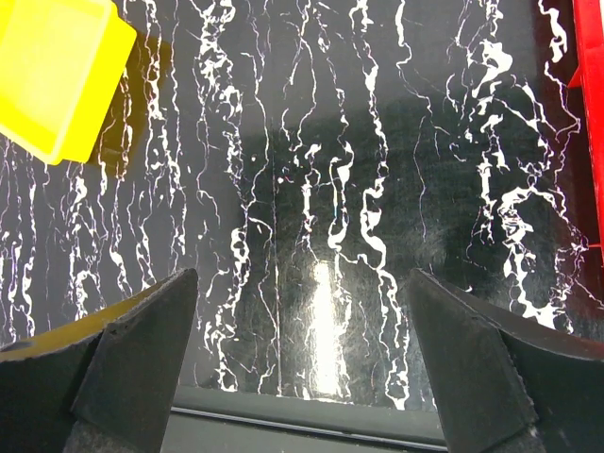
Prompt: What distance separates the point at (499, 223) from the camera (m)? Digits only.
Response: 0.354

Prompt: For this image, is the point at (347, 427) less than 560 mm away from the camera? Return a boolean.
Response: True

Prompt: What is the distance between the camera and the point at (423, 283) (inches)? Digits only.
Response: 5.2

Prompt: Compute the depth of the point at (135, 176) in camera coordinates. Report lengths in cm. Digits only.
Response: 54.6

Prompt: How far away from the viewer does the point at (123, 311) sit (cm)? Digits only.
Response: 9.9

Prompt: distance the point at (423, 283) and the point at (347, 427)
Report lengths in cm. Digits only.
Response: 33.2

